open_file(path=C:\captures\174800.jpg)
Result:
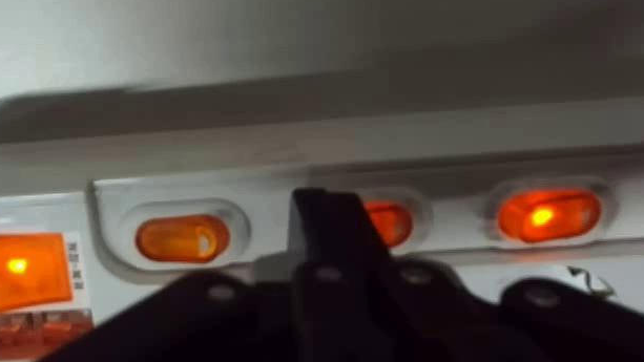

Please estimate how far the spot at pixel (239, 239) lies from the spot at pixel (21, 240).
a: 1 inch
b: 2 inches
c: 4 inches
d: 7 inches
b
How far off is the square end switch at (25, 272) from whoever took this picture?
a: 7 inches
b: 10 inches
a
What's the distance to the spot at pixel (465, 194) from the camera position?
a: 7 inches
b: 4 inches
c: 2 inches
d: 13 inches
a
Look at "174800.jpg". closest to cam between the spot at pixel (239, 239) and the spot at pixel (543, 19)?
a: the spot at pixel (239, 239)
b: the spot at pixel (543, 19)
a
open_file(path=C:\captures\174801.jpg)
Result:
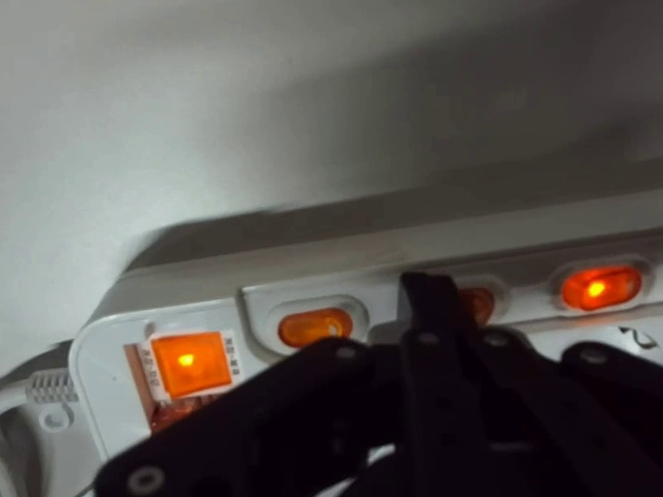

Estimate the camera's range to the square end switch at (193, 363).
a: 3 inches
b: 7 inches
b
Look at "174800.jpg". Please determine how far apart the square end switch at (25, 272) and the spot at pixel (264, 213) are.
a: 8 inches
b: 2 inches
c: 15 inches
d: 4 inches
b
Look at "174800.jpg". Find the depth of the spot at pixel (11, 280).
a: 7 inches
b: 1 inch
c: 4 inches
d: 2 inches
a
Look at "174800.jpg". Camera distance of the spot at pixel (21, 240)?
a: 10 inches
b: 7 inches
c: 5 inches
b
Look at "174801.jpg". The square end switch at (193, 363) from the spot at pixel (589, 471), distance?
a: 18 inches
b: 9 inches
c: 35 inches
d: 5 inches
d
